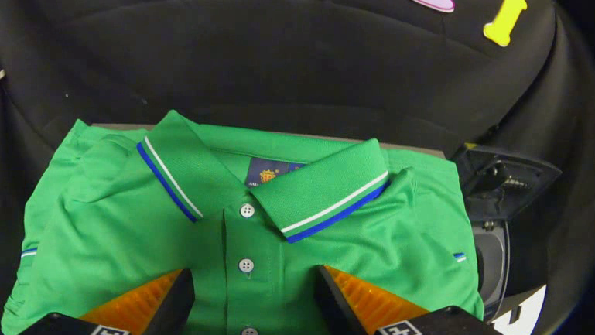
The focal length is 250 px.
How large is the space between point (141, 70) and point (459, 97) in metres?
1.00

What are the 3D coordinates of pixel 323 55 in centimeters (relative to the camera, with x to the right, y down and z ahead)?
(7.7, -33.0, 59.7)

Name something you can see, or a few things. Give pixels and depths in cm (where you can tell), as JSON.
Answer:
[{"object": "worktop", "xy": [419, 149]}, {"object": "black cloth wall", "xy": [247, 63], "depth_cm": 59.7}]

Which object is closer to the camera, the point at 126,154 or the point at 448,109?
the point at 126,154

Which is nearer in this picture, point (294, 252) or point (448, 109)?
point (294, 252)

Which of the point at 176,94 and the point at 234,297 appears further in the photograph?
the point at 176,94

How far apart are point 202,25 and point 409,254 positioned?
2.032 ft

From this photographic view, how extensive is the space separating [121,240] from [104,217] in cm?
2.9

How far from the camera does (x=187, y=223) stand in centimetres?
16.6

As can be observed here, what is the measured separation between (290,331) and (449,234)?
0.516 feet

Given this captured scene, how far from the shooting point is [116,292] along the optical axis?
117mm

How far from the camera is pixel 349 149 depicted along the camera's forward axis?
19.3cm

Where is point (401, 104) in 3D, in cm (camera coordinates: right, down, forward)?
(34.5, -23.1, 75.9)

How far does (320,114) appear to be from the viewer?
78.3 cm

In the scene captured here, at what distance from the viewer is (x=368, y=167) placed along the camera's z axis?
0.614ft

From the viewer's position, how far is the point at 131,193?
17.0 centimetres

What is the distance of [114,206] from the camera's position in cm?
16.0

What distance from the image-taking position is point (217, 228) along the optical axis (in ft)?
0.55
